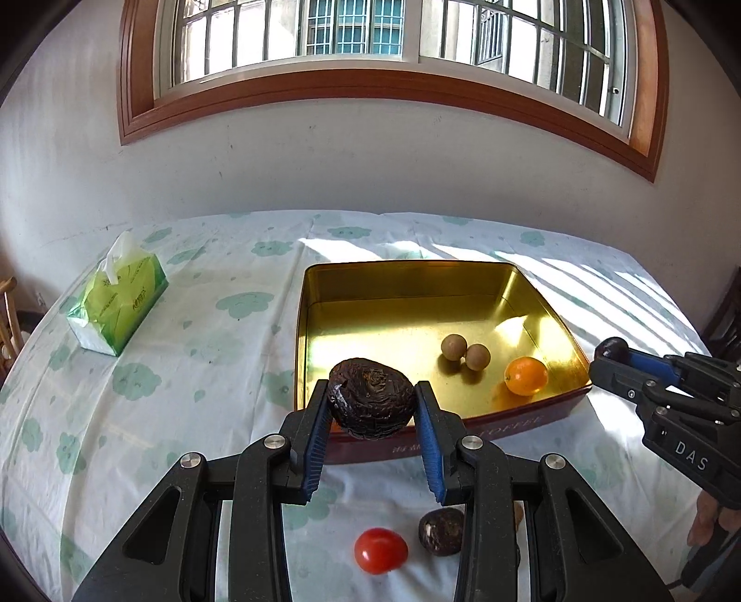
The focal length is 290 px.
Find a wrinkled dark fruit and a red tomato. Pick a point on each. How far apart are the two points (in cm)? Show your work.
Wrinkled dark fruit: at (371, 398), depth ≈ 10.2 cm
Red tomato: at (382, 550), depth ≈ 11.6 cm
Offset across the image ≈ 9.9 cm
Depth offset = 11.6 − 10.2 = 1.4 cm
Total distance = √(offset across the image² + depth offset²) = √(9.9² + 1.4²) = 10.0 cm
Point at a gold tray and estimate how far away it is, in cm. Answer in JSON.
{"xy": [387, 312], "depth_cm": 30.0}
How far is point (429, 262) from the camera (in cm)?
29.1
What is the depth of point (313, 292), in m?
0.288
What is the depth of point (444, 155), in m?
0.539
